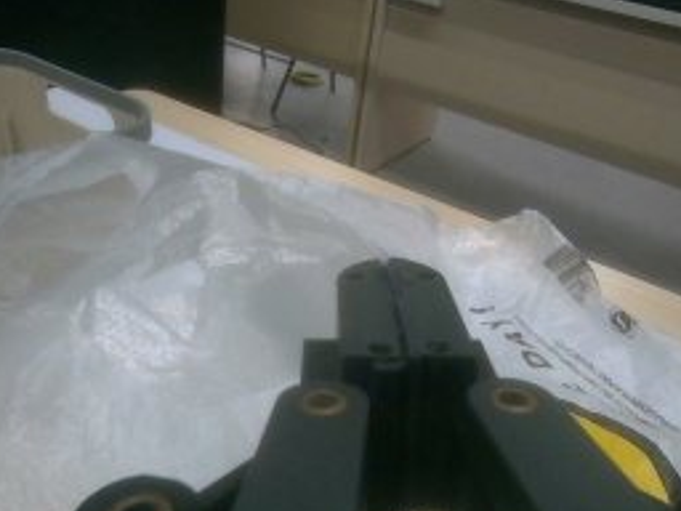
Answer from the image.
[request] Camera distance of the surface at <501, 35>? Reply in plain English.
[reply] The camera sees the surface at <501, 35> at a depth of 154.1 centimetres.
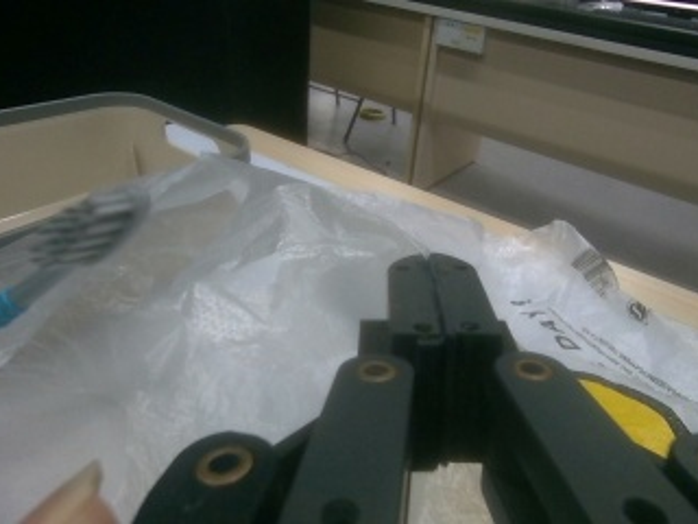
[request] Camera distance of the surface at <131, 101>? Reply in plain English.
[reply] The camera sees the surface at <131, 101> at a depth of 46.8 centimetres.
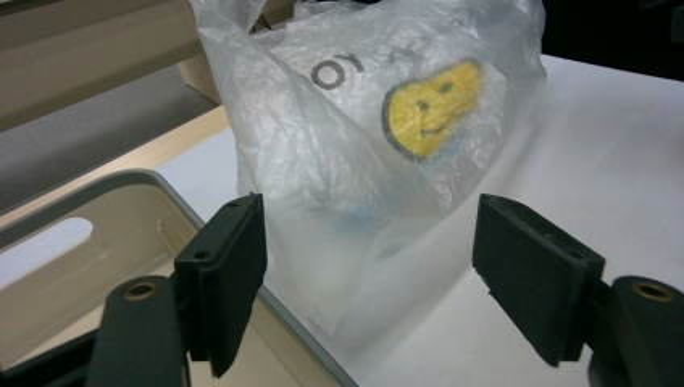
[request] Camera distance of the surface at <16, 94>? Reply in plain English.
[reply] The camera sees the surface at <16, 94> at a depth of 121.0 centimetres.
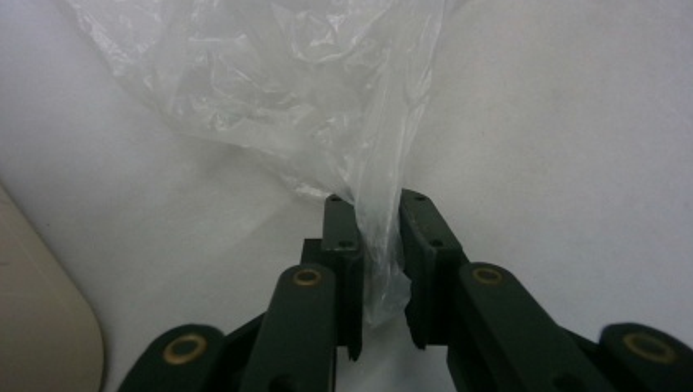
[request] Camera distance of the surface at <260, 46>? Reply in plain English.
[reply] The camera sees the surface at <260, 46> at a depth of 10.8 centimetres.
